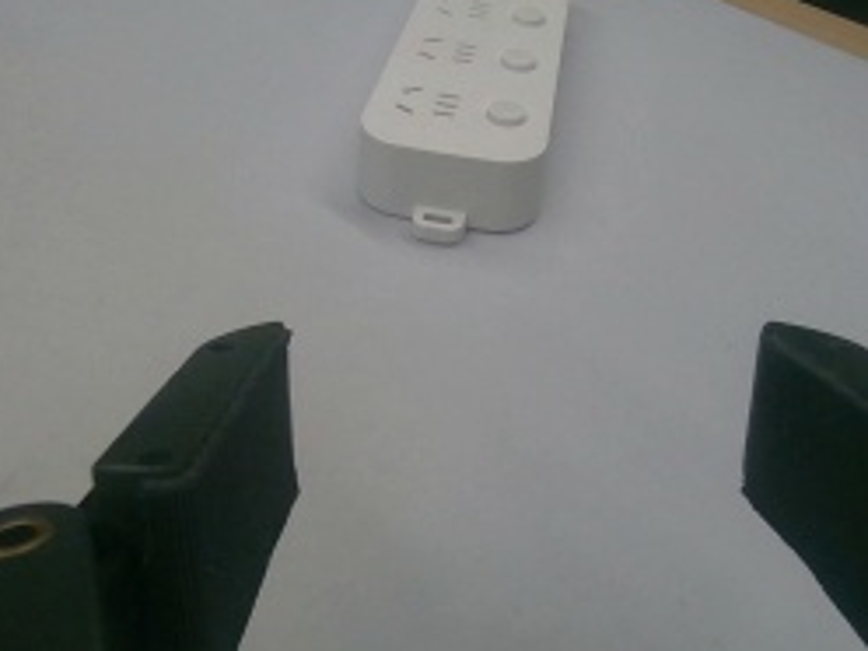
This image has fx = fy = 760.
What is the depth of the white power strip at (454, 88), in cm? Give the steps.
Actual span ~ 6.6 cm
Opposite edges: (378, 77), (551, 102)
Apparent span = sqrt((551 - 378)**2 + (102 - 77)**2) = 175 px
Distance = focal length * actual span / apparent span = 760 * 6.6 / 175 = 28.7 cm
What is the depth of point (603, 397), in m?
0.231
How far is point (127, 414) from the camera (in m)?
0.211
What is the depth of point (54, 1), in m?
0.379
